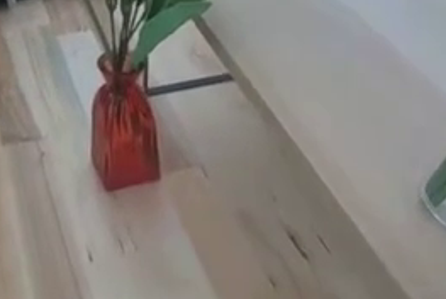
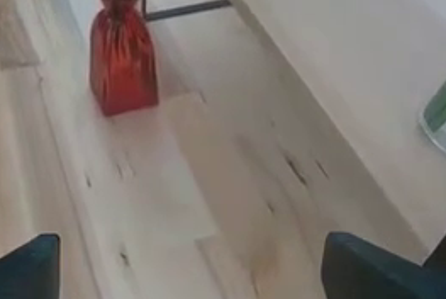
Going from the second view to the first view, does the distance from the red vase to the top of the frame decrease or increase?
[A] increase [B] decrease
A
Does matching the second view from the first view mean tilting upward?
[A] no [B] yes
A
